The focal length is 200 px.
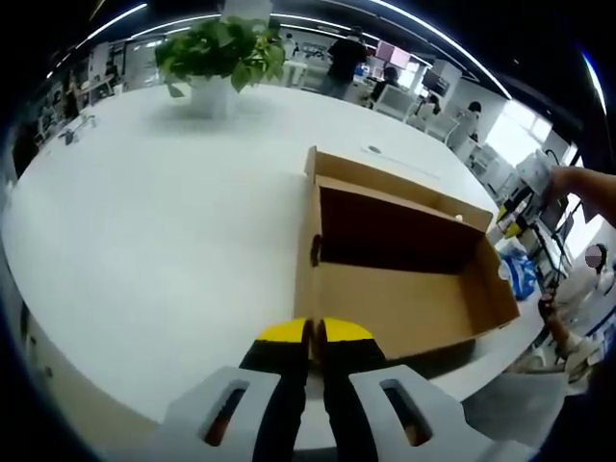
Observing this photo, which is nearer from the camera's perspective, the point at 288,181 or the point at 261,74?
the point at 288,181

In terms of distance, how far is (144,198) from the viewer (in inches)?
9.03

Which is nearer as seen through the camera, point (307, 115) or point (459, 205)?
point (459, 205)

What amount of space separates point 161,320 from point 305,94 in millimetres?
990

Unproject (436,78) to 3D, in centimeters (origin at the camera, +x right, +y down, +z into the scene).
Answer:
(210.6, -262.5, 232.4)

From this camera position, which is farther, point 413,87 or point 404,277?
point 413,87

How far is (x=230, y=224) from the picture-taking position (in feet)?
0.807

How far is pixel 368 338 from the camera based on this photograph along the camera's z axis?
0.271 feet

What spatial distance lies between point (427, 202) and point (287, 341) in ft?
1.335

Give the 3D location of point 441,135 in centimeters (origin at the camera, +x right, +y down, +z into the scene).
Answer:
(197.7, -147.6, 250.0)

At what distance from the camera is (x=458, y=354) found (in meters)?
0.193

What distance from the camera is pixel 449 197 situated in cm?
34.9

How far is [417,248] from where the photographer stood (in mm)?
253

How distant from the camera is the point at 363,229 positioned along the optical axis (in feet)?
0.735

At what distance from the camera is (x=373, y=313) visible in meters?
0.203

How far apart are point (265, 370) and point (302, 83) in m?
3.368

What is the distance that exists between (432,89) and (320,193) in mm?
3925
